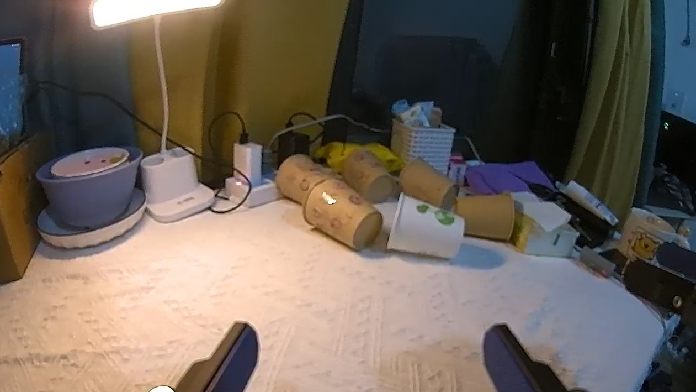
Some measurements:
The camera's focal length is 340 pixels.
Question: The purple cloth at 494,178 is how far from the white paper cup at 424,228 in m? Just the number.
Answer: 0.344

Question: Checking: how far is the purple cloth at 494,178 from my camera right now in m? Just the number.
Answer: 0.650

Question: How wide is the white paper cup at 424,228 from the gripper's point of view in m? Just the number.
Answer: 0.058

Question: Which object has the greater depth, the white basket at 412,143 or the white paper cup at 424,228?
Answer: white basket

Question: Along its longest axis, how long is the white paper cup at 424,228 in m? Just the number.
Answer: 0.086

